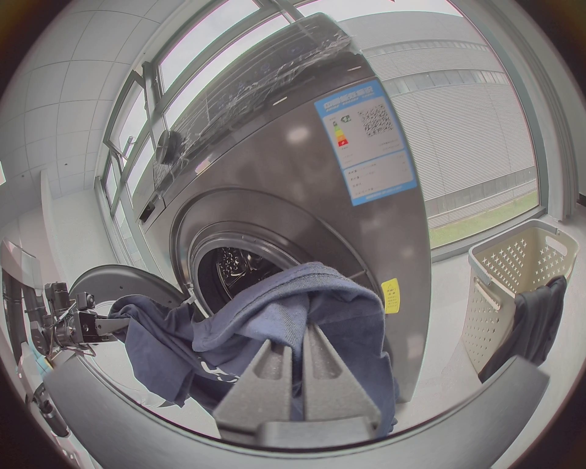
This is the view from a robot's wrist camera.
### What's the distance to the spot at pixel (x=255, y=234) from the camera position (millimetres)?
214 millimetres.

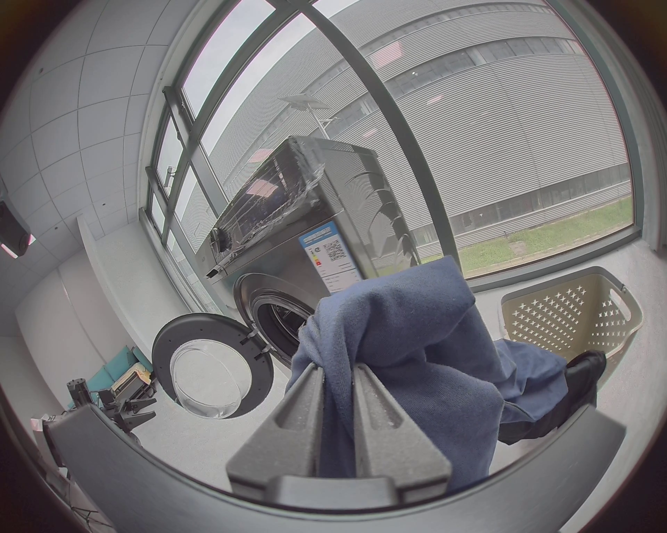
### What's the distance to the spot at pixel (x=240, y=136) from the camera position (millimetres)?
1083 millimetres.

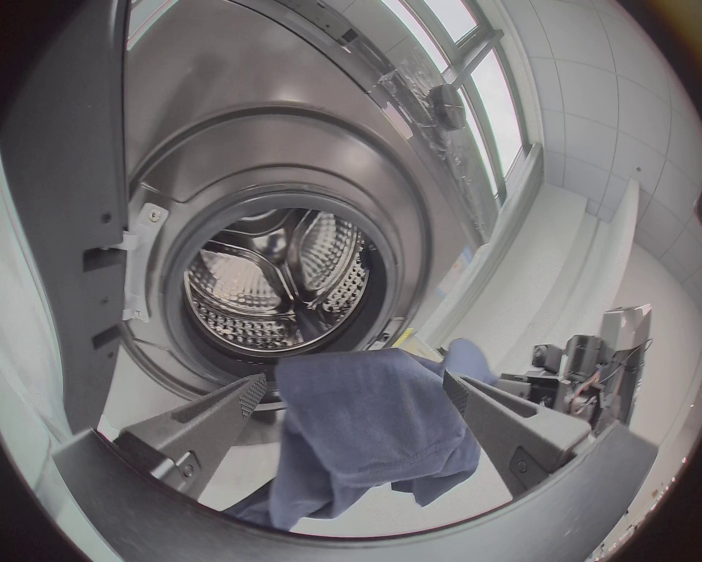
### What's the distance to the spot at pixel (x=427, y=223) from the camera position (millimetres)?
254 millimetres.

